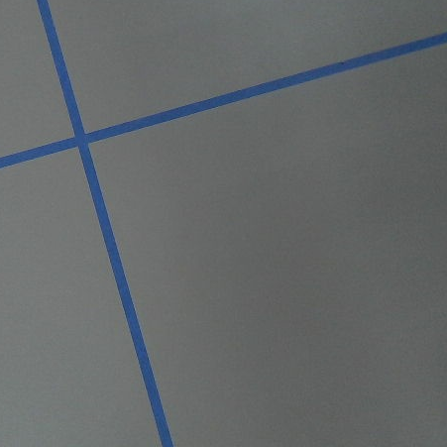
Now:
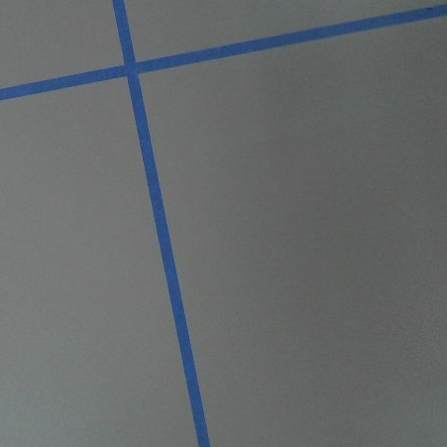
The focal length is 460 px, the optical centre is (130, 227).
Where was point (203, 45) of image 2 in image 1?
[143, 113]
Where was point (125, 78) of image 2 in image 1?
[76, 148]
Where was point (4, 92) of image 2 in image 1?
out of view
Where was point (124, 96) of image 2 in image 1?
[77, 164]
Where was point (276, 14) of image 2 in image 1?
[205, 80]
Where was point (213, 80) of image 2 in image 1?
[155, 143]
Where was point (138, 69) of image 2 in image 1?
[87, 139]
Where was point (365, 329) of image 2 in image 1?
[318, 357]
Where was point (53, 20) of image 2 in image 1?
[9, 103]
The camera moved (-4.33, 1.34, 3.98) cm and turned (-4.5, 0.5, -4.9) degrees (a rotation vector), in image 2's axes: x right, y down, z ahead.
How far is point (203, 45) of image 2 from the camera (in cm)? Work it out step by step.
Same point in image 1: (143, 113)
Lens distortion: small
Without the rotation = (143, 113) rotated by (4.5, -0.5, 4.9) degrees = (151, 75)
Shift in x = 151 - 203 = -52 px
Pixels from centre = 151 - 130 = 21 px
Depth = (focal length × move right - pixels from centre × move ahead) / shift = (460 × (-4.33) - 21 × 3.98) / (-52) = (-1991.8 - 83.58) / (-52) = -2075.38 / (-52) = 39.9 cm
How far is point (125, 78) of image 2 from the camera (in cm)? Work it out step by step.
Same point in image 1: (76, 148)
Lens distortion: small
Without the rotation = (76, 148) rotated by (4.5, -0.5, 4.9) degrees = (80, 106)
Shift in x = 80 - 125 = -45 px
Pixels from centre = 80 - 130 = -50 px
Depth = (focal length × move right - pixels from centre × move ahead) / shift = (460 × (-4.33) - (-50) × 3.98) / (-45) = (-1991.8 - (-199)) / (-45) = -1792.8 / (-45) = 39.8 cm
